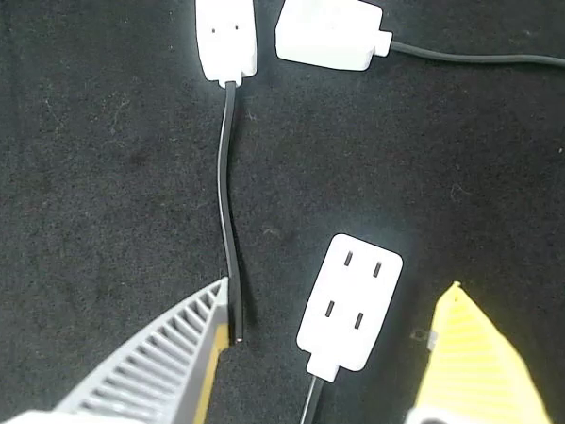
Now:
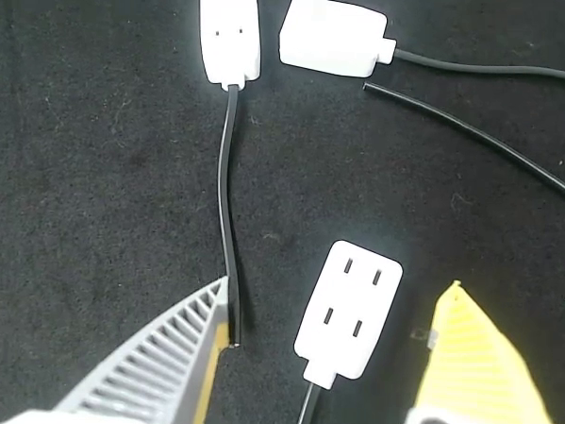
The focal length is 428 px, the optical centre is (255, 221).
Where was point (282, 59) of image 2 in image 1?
[279, 55]
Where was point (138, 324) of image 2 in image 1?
[141, 322]
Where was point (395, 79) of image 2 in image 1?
[392, 72]
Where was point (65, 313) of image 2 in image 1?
[70, 312]
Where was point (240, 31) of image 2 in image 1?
[236, 28]
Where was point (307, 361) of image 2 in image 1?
[309, 354]
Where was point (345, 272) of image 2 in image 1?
[345, 265]
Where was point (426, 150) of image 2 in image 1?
[425, 142]
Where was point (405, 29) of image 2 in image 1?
[401, 21]
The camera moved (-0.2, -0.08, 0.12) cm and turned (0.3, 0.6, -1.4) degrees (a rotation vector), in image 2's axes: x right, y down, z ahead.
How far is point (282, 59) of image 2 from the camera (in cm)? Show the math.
In image 1: (279, 55)
Lens distortion: small
With the camera's turn undone = (279, 55) rotated by (-0.3, -0.6, 1.4) degrees = (278, 58)
Shift in x = 278 - 282 = -4 px, too small to triangulate
Depth by eye ~ 21.9 cm
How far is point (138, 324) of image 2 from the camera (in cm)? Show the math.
In image 1: (141, 322)
Lens distortion: small
With the camera's turn undone = (141, 322) rotated by (-0.3, -0.6, 1.4) degrees = (134, 322)
Shift in x = 134 - 138 = -4 px, too small to triangulate
Depth by eye ~ 18.8 cm
